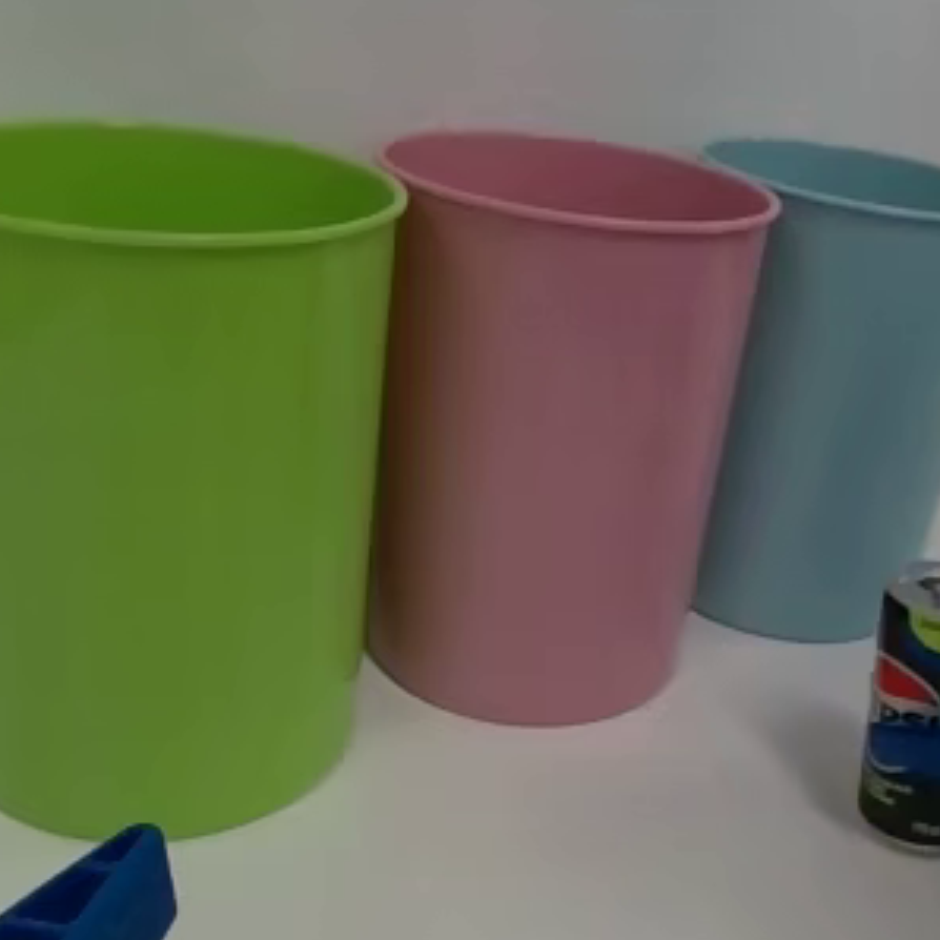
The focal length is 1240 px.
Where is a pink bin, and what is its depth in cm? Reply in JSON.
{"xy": [559, 364], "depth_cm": 45.3}
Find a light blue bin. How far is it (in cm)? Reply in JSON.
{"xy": [875, 310], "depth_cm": 55.9}
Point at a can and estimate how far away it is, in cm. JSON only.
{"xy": [938, 645], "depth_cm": 43.3}
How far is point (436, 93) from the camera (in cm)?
55.4
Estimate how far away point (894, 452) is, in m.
0.596
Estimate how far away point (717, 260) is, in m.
0.458
